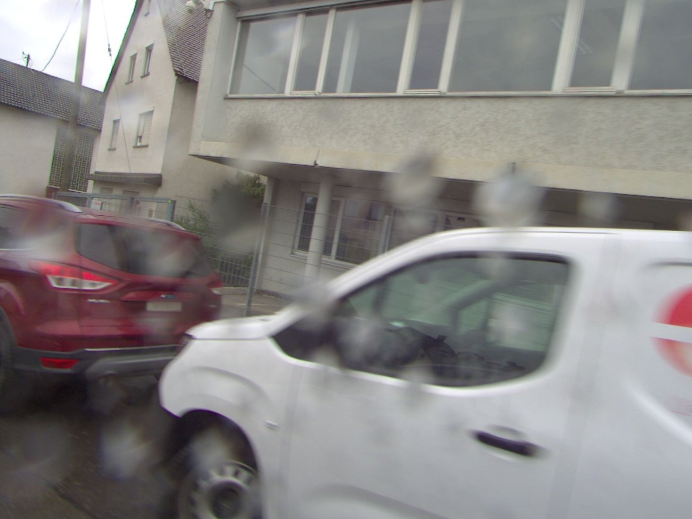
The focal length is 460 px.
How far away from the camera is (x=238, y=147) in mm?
10578

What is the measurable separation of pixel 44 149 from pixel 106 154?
9.01 metres

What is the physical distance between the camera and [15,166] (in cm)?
2826

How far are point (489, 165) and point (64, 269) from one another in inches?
232

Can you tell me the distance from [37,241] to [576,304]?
3.82m

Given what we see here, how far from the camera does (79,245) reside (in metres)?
3.70

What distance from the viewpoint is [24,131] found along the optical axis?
92.8 feet

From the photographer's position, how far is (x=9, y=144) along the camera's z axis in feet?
90.4

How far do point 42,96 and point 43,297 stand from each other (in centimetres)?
3276

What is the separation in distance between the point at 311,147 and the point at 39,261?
6.76m

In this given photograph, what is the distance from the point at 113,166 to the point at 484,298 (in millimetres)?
23210

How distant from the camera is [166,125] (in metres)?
17.0

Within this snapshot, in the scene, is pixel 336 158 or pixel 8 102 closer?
pixel 336 158

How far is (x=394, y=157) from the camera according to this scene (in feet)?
27.1

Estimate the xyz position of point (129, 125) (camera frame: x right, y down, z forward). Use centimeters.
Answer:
(-912, -545, 2054)

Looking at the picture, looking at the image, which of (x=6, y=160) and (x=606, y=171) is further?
(x=6, y=160)

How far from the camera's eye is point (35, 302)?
3597mm

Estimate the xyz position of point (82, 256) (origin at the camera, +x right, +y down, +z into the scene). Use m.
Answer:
(-2.02, -0.02, 3.76)

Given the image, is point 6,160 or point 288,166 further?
point 6,160

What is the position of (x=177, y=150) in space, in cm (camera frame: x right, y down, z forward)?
(-594, -374, 1705)

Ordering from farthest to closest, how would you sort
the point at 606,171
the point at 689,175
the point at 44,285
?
1. the point at 606,171
2. the point at 689,175
3. the point at 44,285

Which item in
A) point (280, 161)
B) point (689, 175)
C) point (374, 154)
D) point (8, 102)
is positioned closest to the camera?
point (689, 175)

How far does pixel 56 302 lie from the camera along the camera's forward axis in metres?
3.56
